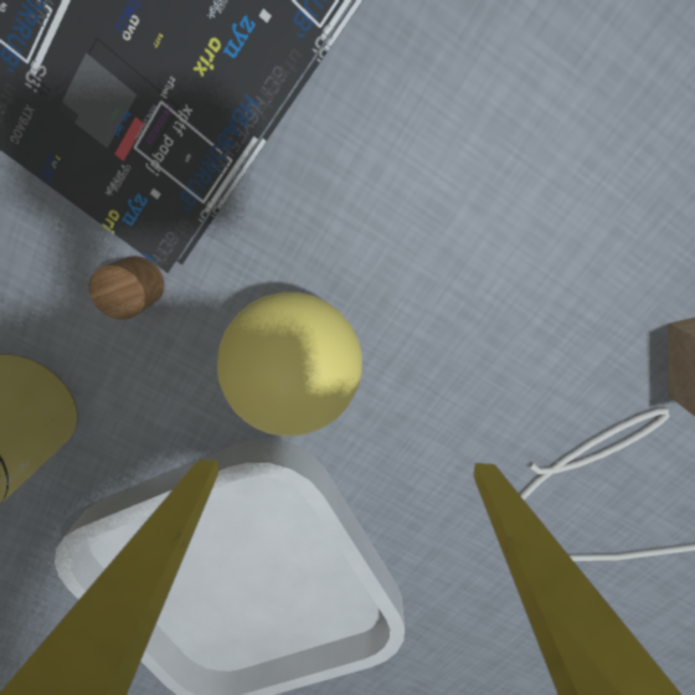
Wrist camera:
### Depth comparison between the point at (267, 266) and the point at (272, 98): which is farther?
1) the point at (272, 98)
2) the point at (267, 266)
2

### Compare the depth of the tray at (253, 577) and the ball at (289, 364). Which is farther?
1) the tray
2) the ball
1

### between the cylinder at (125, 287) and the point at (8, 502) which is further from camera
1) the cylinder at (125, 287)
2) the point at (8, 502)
2

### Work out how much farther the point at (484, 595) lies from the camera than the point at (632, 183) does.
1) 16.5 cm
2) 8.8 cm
2

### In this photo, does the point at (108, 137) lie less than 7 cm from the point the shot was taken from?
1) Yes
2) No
2

